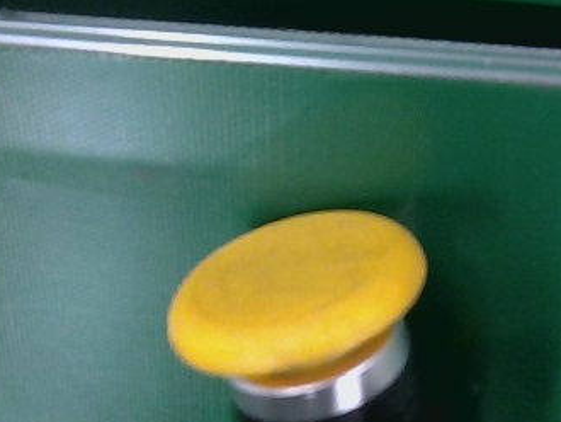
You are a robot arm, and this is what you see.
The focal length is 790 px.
The spot at (427, 150) from the spot at (19, 41), distance?
A) 0.032 meters B) 0.068 meters
B
The spot at (424, 189) from the spot at (19, 155), distance?
A) 0.303 meters B) 0.033 meters C) 0.145 meters D) 0.069 meters
D
The spot at (53, 353) from the spot at (39, 376), distance?
0.007 meters
Tell me if the spot at (53, 353) is beyond 0.076 meters from the camera.
A) Yes B) No
A
What distance is the spot at (39, 376) from the camera at?
A) 0.084 meters B) 0.532 meters C) 0.288 meters D) 0.156 meters
D
What's the range from the camera to the spot at (427, 150)?
A) 0.065 meters B) 0.126 meters
B
How far does the camera sit from the spot at (19, 155)?
A) 0.247 meters B) 0.140 meters C) 0.079 meters
B
Report the depth value at the spot at (391, 412).
A) 0.070 meters B) 0.122 meters
B
